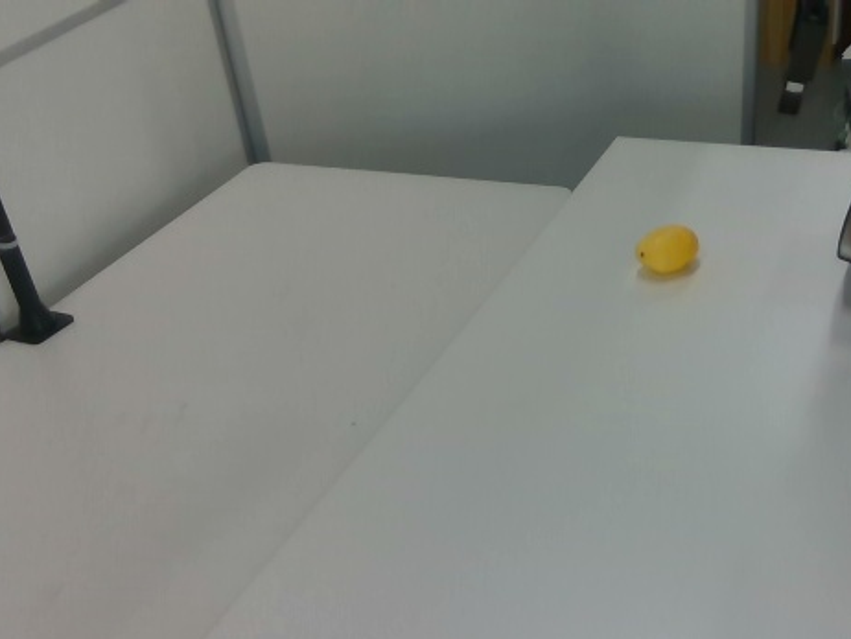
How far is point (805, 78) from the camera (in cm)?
111.6
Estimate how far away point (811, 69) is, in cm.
111.0
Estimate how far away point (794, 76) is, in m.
1.117
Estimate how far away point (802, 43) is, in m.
1.099
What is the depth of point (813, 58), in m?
1.104
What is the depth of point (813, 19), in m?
1.098
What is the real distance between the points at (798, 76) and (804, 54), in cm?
2.2
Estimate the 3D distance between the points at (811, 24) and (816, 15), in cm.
3.1
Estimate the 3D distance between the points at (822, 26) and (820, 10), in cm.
3.0
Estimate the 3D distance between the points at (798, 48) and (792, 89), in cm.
5.1
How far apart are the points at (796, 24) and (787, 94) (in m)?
0.068
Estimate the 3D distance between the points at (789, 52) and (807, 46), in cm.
3.8
